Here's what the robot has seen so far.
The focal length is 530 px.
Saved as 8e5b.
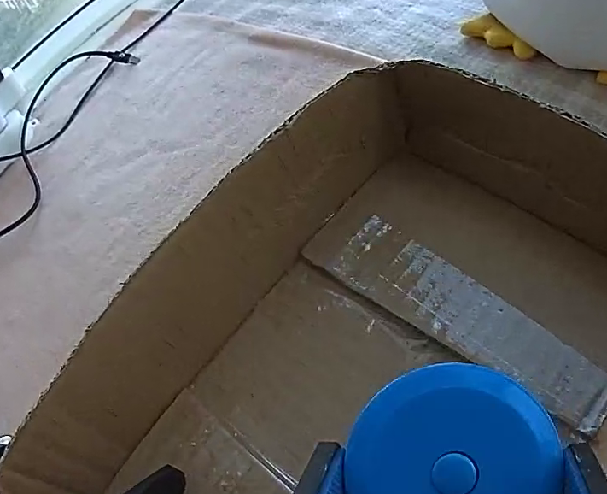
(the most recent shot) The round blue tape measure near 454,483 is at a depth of 9.9 cm.
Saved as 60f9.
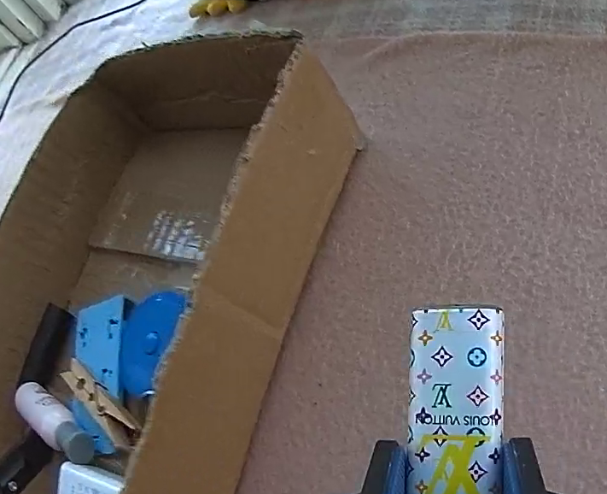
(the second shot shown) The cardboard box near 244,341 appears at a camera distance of 18.3 cm.
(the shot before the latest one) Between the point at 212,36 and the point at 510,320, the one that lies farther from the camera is the point at 212,36.
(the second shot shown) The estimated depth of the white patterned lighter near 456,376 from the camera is 10.9 cm.
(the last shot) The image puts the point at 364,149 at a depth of 23.8 cm.
